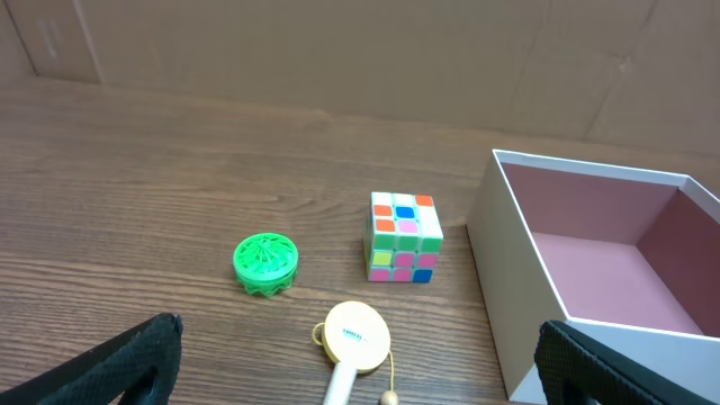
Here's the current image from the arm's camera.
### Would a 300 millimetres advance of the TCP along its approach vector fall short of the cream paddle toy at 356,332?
no

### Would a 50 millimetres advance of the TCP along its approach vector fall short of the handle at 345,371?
yes

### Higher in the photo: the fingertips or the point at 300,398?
the fingertips

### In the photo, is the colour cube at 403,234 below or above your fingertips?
above

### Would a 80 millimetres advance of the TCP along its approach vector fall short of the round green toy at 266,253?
yes

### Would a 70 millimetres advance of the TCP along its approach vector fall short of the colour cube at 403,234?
yes

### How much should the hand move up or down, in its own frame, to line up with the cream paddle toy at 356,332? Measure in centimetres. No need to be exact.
down 12 centimetres

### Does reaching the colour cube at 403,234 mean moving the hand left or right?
right

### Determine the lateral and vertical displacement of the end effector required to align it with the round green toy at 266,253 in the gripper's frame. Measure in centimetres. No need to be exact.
left 8 centimetres, down 10 centimetres

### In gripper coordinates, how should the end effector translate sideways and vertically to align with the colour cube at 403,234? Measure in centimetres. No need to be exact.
right 3 centimetres, down 8 centimetres

